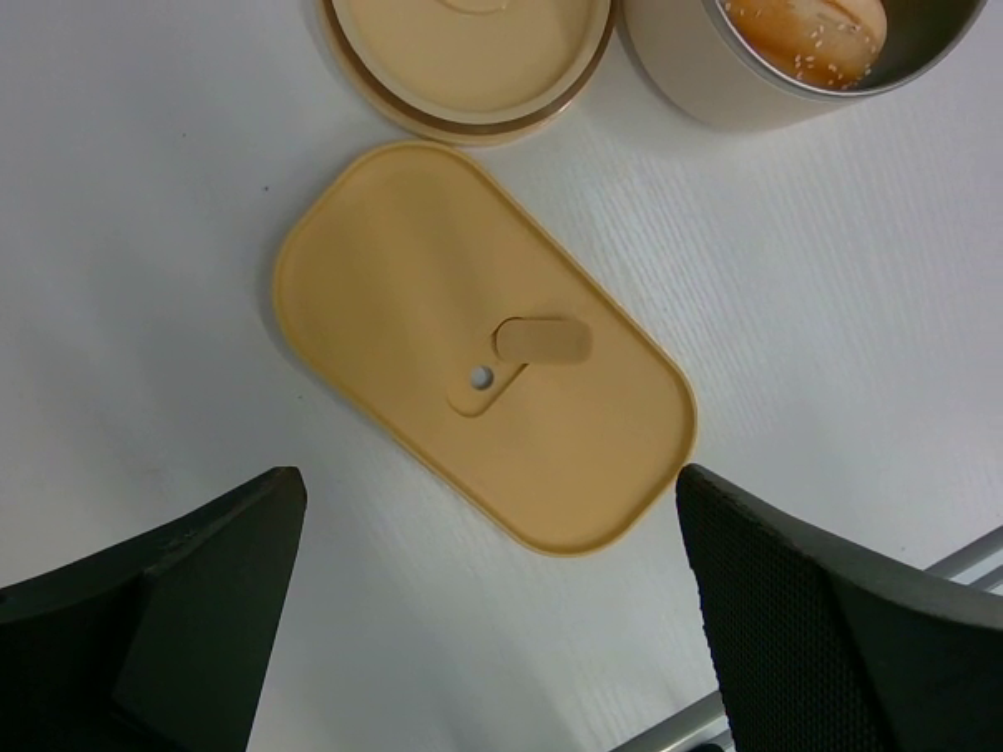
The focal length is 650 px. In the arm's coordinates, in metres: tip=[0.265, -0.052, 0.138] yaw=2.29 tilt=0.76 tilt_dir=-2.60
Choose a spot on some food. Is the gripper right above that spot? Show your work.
Food: pixel (824, 42)
Going straight down, the gripper lands at: (439, 409)
Offset right in the image: about 0.128 m
Offset up in the image: about 0.130 m
Image right, in the arm's axes = (cos(yaw), sin(yaw)) = (cos(2.29), sin(2.29)) = (-0.659, 0.752)
Image up, in the arm's axes = (-sin(yaw), cos(yaw)) = (-0.752, -0.659)
Move = offset right * image right + offset up * image up = 0.128 * (-0.659, 0.752) + 0.130 * (-0.752, -0.659) = (-0.182, 0.011) m
Goal = tip + move = (0.265, -0.052) + (-0.182, 0.011) = (0.083, -0.041) m
Length of the move = sqrt((-0.182)^2 + 0.011^2) = 0.182 m
Lined up (within 0.02 m)? 0.182 >= 0.02, so no
